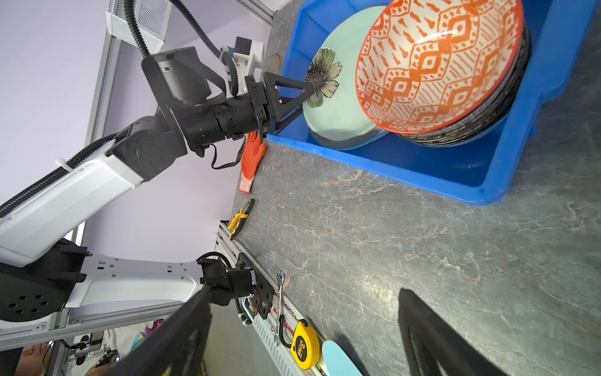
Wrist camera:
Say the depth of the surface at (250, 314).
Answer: 54.6 centimeters, roughly.
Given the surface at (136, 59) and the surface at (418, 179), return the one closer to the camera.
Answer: Going with the surface at (418, 179).
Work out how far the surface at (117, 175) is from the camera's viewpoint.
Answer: I'd say 28.1 centimeters.
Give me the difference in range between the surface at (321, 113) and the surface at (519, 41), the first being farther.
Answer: Roughly 24.6 centimeters.
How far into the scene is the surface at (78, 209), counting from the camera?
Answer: It's 27.9 centimeters away.
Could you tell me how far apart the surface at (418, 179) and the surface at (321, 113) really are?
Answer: About 23.1 centimeters.
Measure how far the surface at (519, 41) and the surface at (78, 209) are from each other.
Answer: About 47.1 centimeters apart.
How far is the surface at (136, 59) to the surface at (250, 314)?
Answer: That's roughly 71.3 centimeters.
